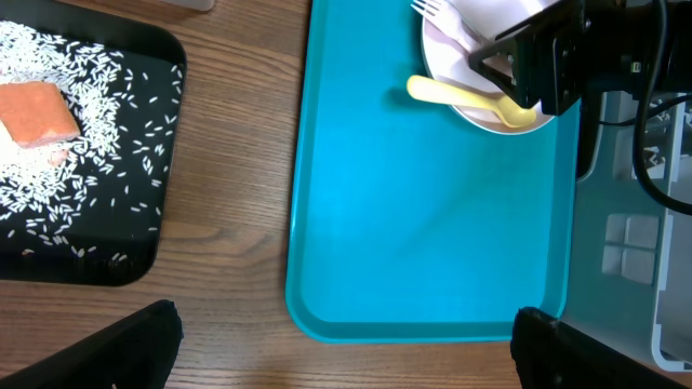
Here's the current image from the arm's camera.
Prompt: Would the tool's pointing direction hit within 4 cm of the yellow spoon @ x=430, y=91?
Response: No

